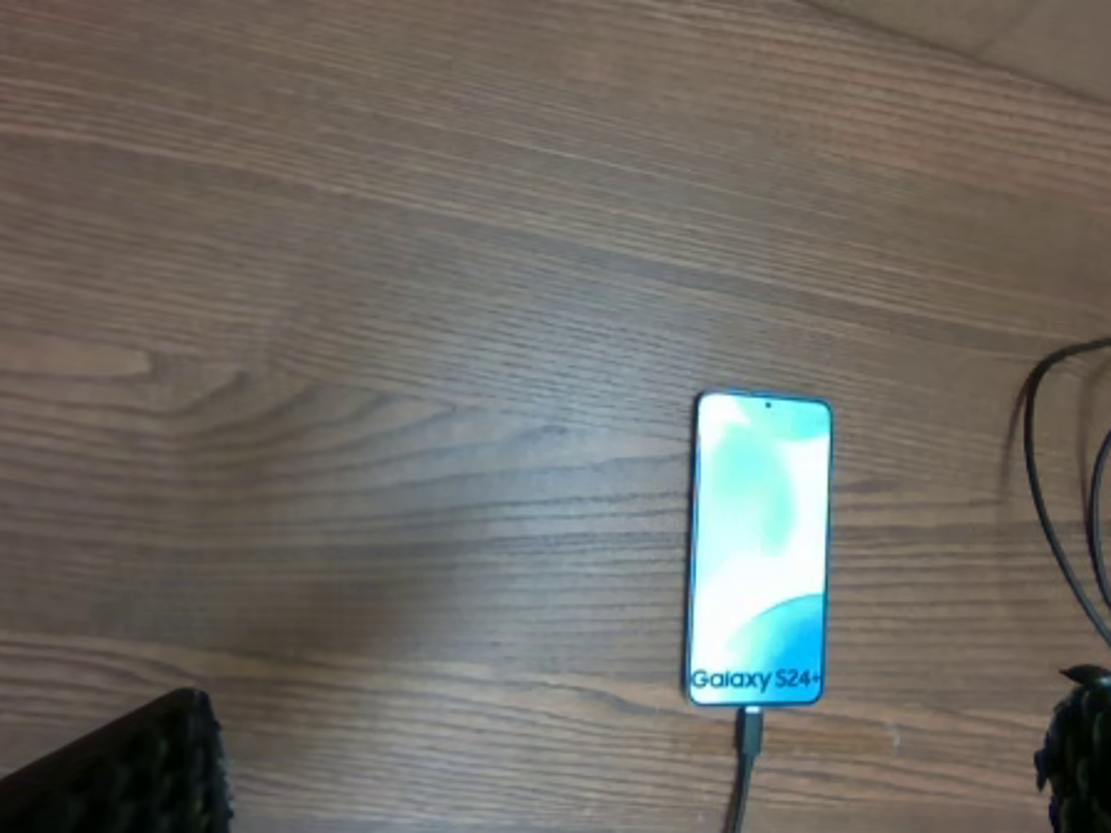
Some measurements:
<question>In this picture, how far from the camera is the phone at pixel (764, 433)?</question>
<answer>The phone at pixel (764, 433) sits about 0.415 metres away.</answer>
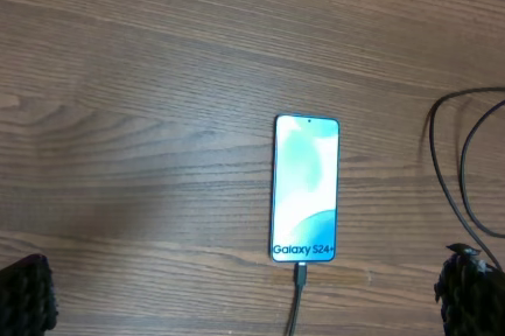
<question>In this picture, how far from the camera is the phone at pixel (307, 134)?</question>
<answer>The phone at pixel (307, 134) sits about 0.415 metres away.</answer>
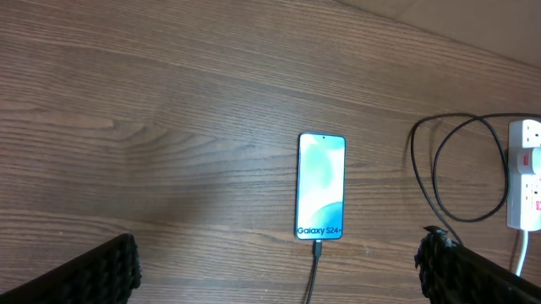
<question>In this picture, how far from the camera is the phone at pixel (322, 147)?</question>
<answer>The phone at pixel (322, 147) sits about 0.415 metres away.</answer>
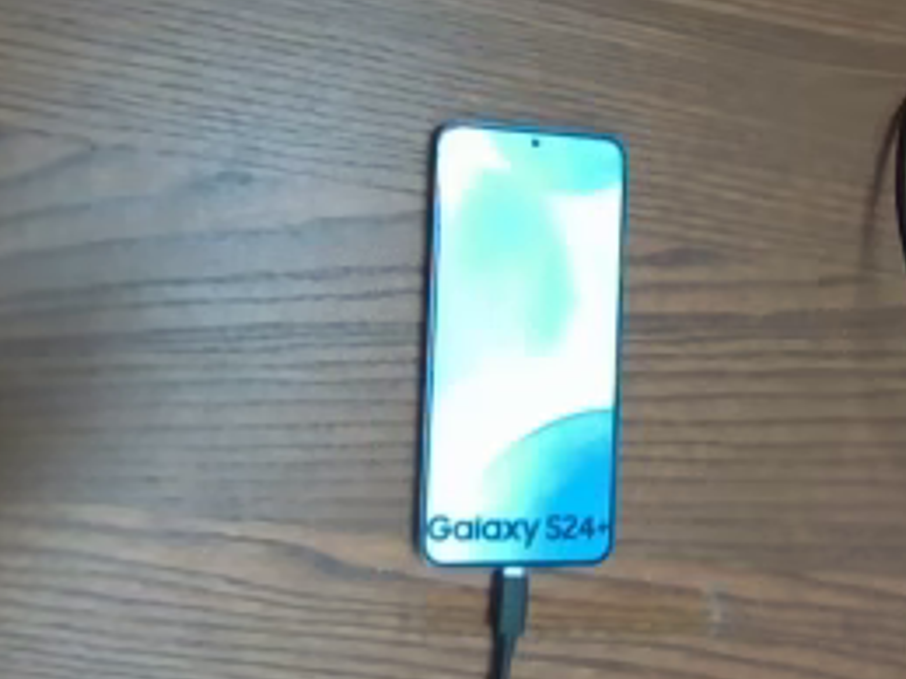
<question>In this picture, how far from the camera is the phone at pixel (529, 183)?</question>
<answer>The phone at pixel (529, 183) sits about 0.415 metres away.</answer>
